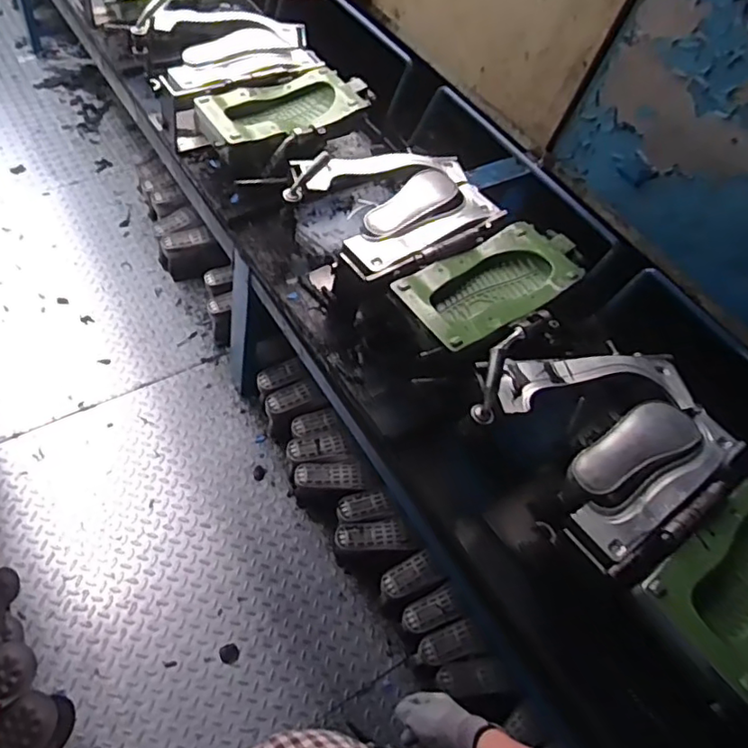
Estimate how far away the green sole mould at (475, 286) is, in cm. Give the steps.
Edges: (416, 319), (573, 244)
Actual size ≈ 32.6 cm
Size in pixels = √((573 - 416)² + (319 - 244)²) = 174 px
Focal length ≈ 590 px
Distance = focal length · actual size / size in pixels = 590 · 32.6 / 174 = 110.5 cm
